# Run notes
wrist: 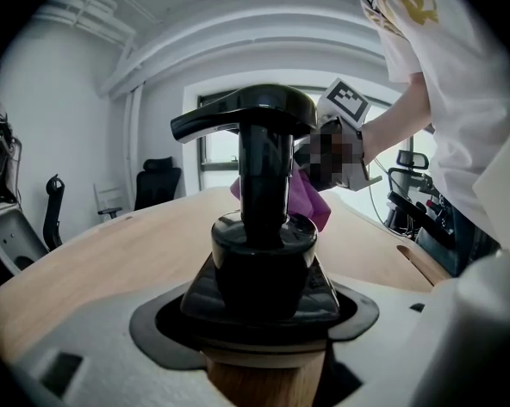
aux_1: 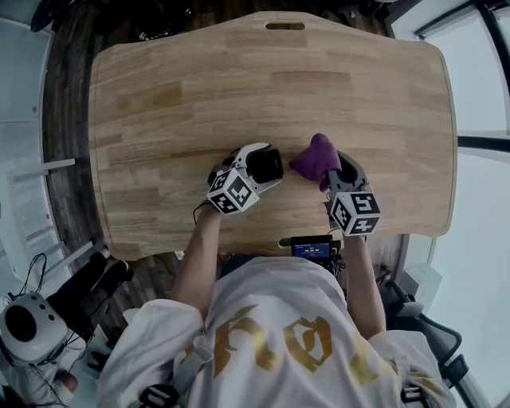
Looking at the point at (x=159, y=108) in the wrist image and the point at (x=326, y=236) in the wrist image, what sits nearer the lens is the point at (x=326, y=236) in the wrist image.
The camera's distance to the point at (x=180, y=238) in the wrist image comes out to 20.8 cm.
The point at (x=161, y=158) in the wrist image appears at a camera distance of 126.3 cm.
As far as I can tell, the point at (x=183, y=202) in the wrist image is 45.6 cm from the camera.
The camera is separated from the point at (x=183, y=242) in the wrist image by 19.4 cm.
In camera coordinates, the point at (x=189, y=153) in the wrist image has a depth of 130.0 cm.
